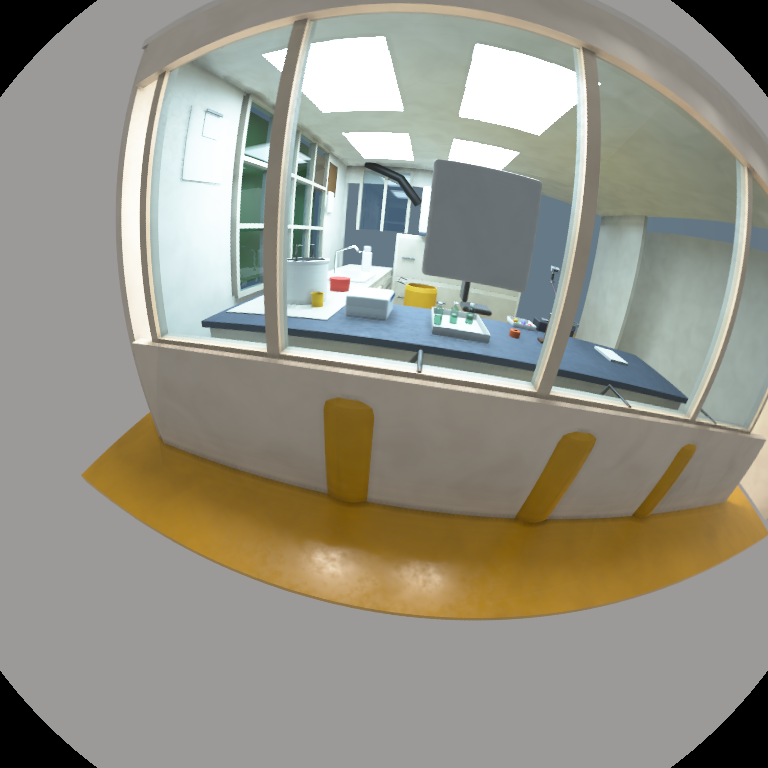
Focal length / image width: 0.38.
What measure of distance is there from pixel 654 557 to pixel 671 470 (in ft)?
2.10

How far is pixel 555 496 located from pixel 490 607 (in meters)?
0.74

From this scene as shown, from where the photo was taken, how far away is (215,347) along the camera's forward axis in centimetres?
136.0

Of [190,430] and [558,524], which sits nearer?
[558,524]

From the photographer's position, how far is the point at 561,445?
126.3 centimetres

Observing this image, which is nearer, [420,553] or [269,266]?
[269,266]

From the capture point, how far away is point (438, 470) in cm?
145.7

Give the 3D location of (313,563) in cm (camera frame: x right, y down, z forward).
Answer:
(-36.0, 91.7, 125.0)

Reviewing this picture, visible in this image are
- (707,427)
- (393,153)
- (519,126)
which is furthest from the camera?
(393,153)

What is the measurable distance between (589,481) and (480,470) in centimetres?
74.6

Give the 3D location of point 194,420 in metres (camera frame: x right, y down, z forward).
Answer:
(-1.236, 0.238, 1.595)

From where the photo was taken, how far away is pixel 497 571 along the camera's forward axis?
49.33 inches

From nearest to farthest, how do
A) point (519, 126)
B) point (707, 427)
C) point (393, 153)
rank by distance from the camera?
point (707, 427) → point (519, 126) → point (393, 153)

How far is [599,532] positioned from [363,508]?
1.64 m

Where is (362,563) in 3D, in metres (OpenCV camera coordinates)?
(-0.111, 0.923, 1.286)

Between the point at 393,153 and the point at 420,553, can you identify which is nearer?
the point at 420,553

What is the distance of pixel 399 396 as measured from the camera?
1280 millimetres

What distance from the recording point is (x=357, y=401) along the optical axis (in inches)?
51.97

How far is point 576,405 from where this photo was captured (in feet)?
3.93

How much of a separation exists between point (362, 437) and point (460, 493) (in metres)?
0.66

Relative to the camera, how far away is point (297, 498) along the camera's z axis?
1.61 metres

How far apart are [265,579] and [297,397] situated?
37.36 inches

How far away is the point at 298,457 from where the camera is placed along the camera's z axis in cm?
156.8
